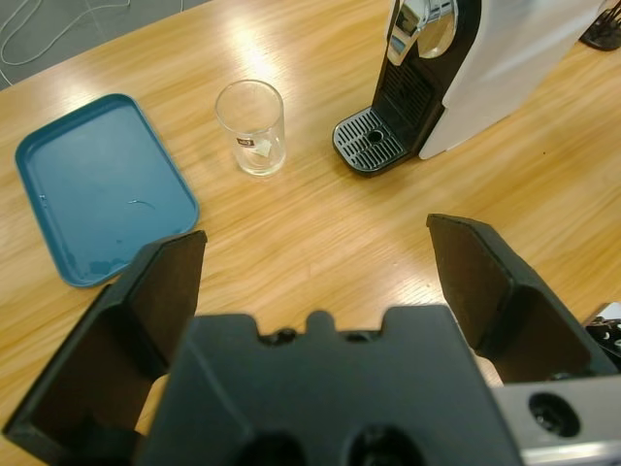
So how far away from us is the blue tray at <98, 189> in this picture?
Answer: 360 mm
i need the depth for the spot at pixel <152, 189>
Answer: 362 mm
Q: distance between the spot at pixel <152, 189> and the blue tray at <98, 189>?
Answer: 68 mm
